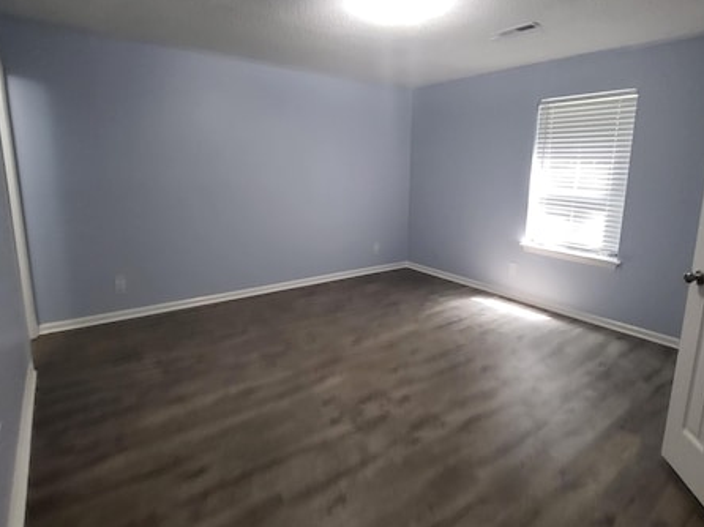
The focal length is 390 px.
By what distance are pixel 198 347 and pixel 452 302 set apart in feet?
7.98

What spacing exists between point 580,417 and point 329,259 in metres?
3.11

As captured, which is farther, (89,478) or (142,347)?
(142,347)

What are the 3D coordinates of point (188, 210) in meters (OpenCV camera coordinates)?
(-1.51, -0.51, 3.68)

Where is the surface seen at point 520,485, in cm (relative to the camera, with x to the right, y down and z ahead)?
(75, 97, 175)

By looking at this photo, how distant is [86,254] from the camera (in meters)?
3.31

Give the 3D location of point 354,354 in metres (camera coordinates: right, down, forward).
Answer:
(0.03, 0.65, 2.92)

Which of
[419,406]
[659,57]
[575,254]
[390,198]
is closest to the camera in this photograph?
[419,406]

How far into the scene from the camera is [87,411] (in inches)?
89.7

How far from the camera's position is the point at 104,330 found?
3.32 m

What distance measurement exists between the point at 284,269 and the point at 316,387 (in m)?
2.09

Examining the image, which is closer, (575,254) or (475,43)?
(475,43)

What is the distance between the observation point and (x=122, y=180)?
3327 millimetres

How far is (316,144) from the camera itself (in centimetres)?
429

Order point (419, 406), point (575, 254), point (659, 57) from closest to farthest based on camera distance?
point (419, 406) → point (659, 57) → point (575, 254)

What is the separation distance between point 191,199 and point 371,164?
7.08ft

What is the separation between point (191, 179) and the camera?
3.62m

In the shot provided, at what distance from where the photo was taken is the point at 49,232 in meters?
3.14

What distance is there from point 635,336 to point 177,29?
4331mm

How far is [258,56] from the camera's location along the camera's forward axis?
3484mm

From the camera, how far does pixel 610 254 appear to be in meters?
3.31

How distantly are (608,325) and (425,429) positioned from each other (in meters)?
2.28

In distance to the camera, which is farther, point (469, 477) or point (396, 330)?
point (396, 330)
